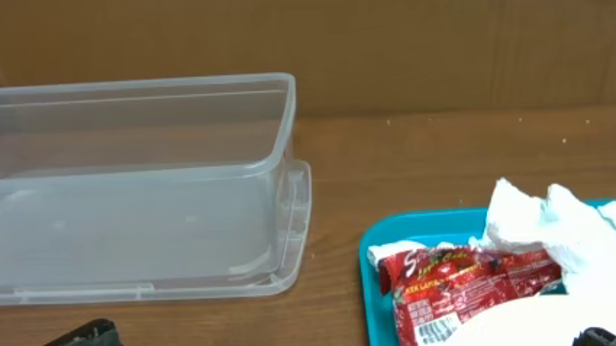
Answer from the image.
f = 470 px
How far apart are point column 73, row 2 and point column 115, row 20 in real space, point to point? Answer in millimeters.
Straight line: 50 mm.
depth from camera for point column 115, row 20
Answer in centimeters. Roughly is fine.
About 59 cm.
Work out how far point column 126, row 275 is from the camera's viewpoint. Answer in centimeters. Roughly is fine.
36 cm.
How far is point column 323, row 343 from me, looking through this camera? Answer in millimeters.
Point column 323, row 343 sits about 301 mm away.
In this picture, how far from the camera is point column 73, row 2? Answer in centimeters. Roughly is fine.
It's about 59 cm away.
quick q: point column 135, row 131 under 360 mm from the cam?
no
